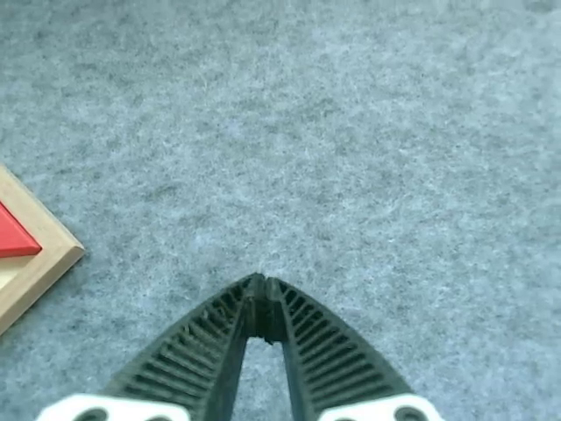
depth reading for the grey-blue carpet located at (351, 132):
0.18 m
shallower of the surface at (266, 91) and the surface at (386, 248):
the surface at (386, 248)
the surface at (228, 186) distance to camera:
0.17 m
true distance the grey-blue carpet located at (351, 132) to the surface at (24, 121):
0.16 m
camera distance difference the surface at (24, 121) vs the surface at (452, 238):
0.04 m
the surface at (452, 238) to the surface at (266, 91) straight line:
0.11 m
the surface at (494, 126) z distance from camera:
0.17 m
